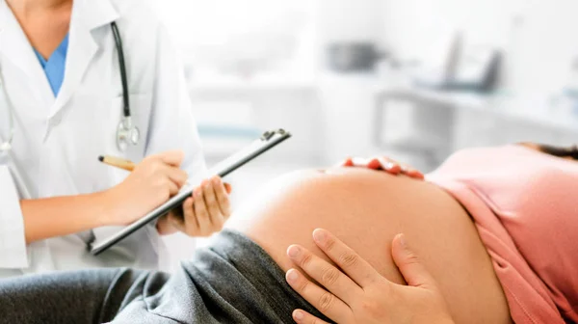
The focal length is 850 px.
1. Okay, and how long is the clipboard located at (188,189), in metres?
~0.305 metres
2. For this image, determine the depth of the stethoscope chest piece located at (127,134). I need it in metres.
~1.210 metres
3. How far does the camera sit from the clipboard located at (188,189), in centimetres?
~116.0 centimetres
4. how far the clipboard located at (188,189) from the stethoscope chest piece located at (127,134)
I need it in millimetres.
~130 millimetres
